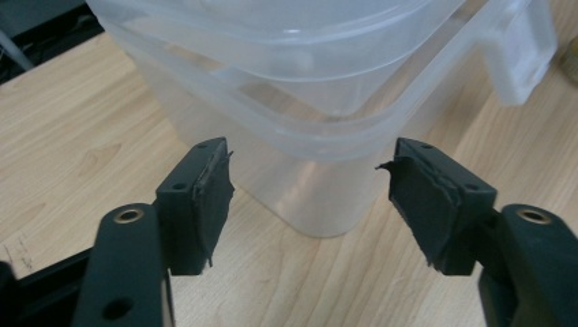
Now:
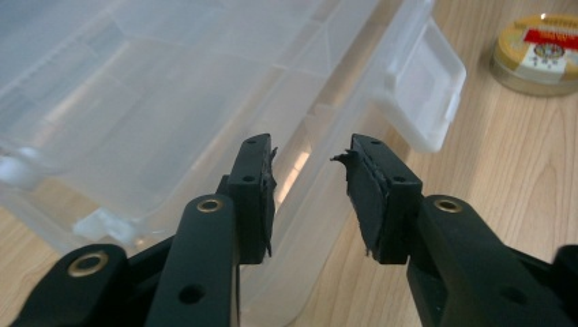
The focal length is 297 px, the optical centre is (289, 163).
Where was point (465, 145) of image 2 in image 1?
[525, 122]
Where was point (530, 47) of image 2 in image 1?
out of view
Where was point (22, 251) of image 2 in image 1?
[87, 131]
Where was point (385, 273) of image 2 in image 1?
hidden
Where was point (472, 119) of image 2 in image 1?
[535, 103]
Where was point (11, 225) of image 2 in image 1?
[78, 109]
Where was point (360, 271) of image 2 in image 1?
hidden
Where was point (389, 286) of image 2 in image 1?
hidden
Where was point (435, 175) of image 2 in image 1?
[493, 141]
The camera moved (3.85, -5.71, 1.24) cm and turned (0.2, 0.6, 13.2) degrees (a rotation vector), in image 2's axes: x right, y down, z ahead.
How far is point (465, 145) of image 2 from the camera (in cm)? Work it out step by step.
In image 1: (525, 122)
Lens distortion: small
With the camera's turn undone = (525, 122) rotated by (-0.2, -0.6, -13.2) degrees = (505, 71)
Disparity in y = 71 − 145 = -74 px
Pixels from centre = 71 − 163 = -92 px
Depth = (focal length × move down − pixels from centre × move ahead) / disparity = (297 × (-5.71) − (-92) × 1.24) / (-74) = (-1695.87 − (-114.08)) / (-74) = -1581.79 / (-74) = 21.4 cm
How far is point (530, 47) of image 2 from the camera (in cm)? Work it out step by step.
In image 1: out of view, so can't triangulate
Depth by eye ≈ 22.7 cm
